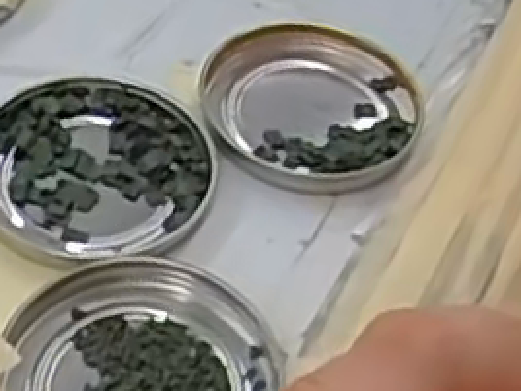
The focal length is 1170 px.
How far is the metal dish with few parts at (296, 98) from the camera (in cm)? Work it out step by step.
Edge pixels: (200, 107), (423, 107)
Real size ≈ 8.1 cm
Size in the image = 423 - 200 = 223 px
Depth = focal length · real size / size in the image = 1170 · 8.1 / 223 = 42.5 cm
